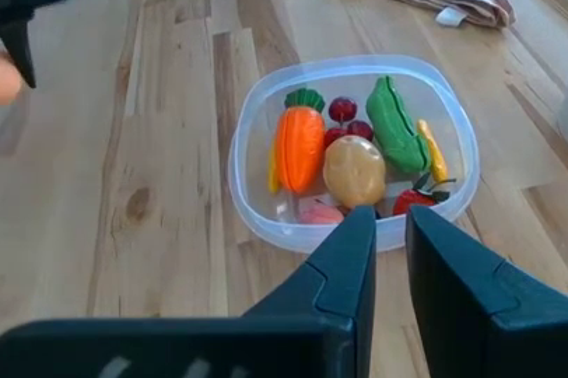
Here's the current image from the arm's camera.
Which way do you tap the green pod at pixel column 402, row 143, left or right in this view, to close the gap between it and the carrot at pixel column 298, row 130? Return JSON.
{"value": "left"}
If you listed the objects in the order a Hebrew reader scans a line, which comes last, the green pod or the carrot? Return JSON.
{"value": "the carrot"}
